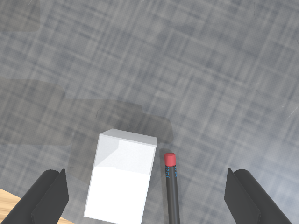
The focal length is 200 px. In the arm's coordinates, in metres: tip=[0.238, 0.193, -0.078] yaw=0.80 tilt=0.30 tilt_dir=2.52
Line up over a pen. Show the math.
Pen: pixel (171, 188)
Going straight down, the gripper lands at: (148, 174)
Error right in the image ≈ 0.017 m
Error up in the image ≈ -0.020 m
Image right, in the arm's axes = (cos(yaw), sin(yaw)) = (cos(0.80), sin(0.80)) = (0.697, 0.717)
Image up, in the arm's axes = (-sin(yaw), cos(yaw)) = (-0.717, 0.697)
Move = error right * image right + error up * image up = 0.017 * (0.697, 0.717) + (-0.020) * (-0.717, 0.697) = (0.026, -0.002) m
Target = tip + move = (0.238, 0.193) + (0.026, -0.002) = (0.264, 0.191) m
Length of the move = sqrt(0.026^2 + (-0.002)^2) = 0.026 m
Lined up before moving (within 0.02 m)? 0.026 >= 0.02, so no
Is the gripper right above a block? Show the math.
Block: pixel (120, 177)
Going straight down, the gripper lands at: (148, 174)
Error right in the image ≈ -0.018 m
Error up in the image ≈ -0.002 m
Image right, in the arm's axes = (cos(yaw), sin(yaw)) = (cos(0.80), sin(0.80)) = (0.697, 0.717)
Image up, in the arm's axes = (-sin(yaw), cos(yaw)) = (-0.717, 0.697)
Move = error right * image right + error up * image up = -0.018 * (0.697, 0.717) + (-0.002) * (-0.717, 0.697) = (-0.011, -0.014) m
Target = tip + move = (0.238, 0.193) + (-0.011, -0.014) = (0.227, 0.179) m
Length of the move = sqrt((-0.011)^2 + (-0.014)^2) = 0.018 m
Lined up (within 0.02 m)? 0.018 < 0.02, so yes
